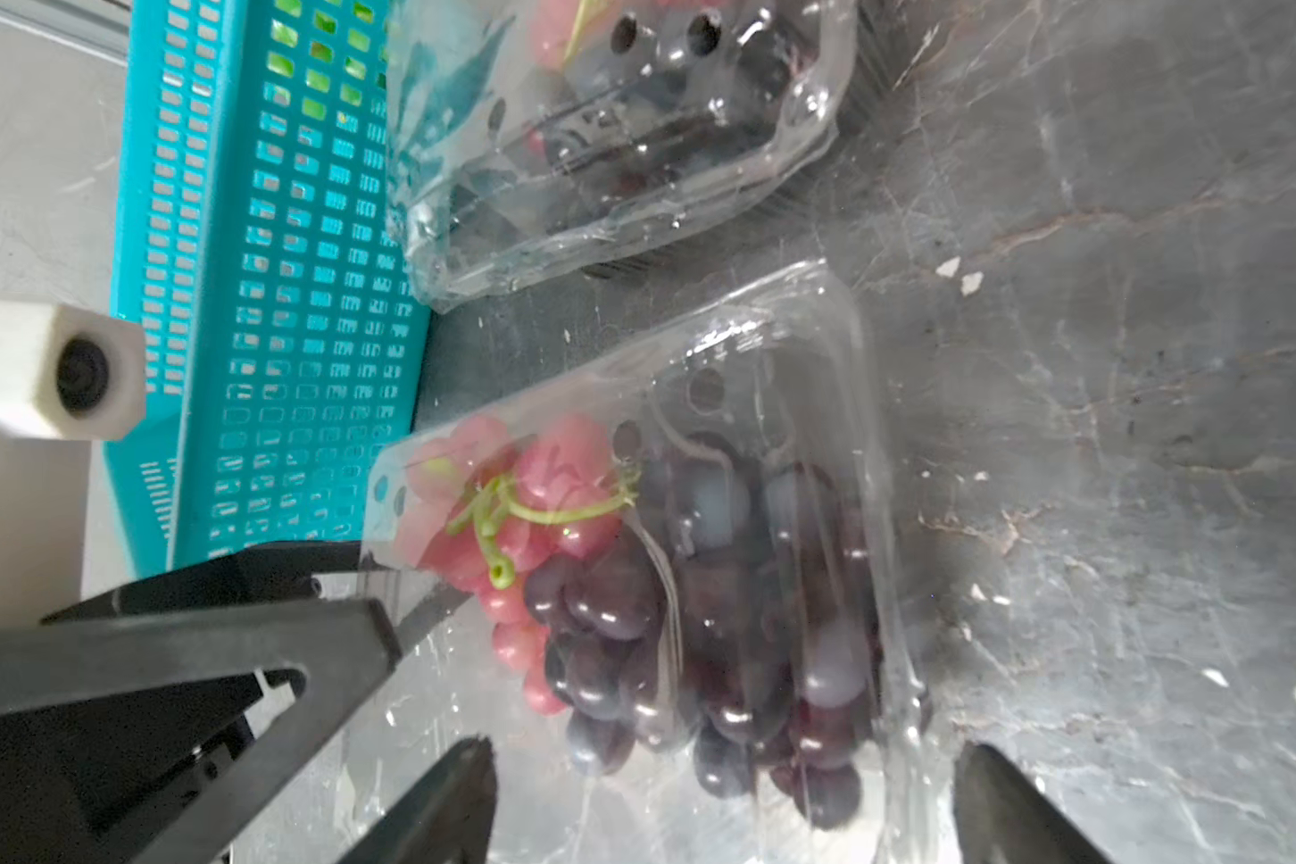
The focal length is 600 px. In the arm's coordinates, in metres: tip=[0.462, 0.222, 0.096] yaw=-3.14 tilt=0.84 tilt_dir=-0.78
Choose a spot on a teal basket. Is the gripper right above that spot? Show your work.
Teal basket: at (261, 279)
Going straight down, the gripper lands at: (927, 657)
Error right in the image ≈ -0.245 m
Error up in the image ≈ 0.120 m
Image right, in the arm's axes = (cos(yaw), sin(yaw)) = (cos(-3.14), sin(-3.14)) = (-1.000, -0.002)
Image up, in the arm's axes = (-sin(yaw), cos(yaw)) = (0.002, -1.000)
Move = error right × image right + error up × image up = -0.245 × (-1.000, -0.002) + 0.120 × (0.002, -1.000) = (0.245, -0.120) m
Target = tip + move = (0.462, 0.222) + (0.245, -0.120) = (0.707, 0.102) m
Distance to move = √(0.245² + (-0.120)²) = 0.273 m
Lined up (within 0.02 m)? 0.273 ≥ 0.02, so no
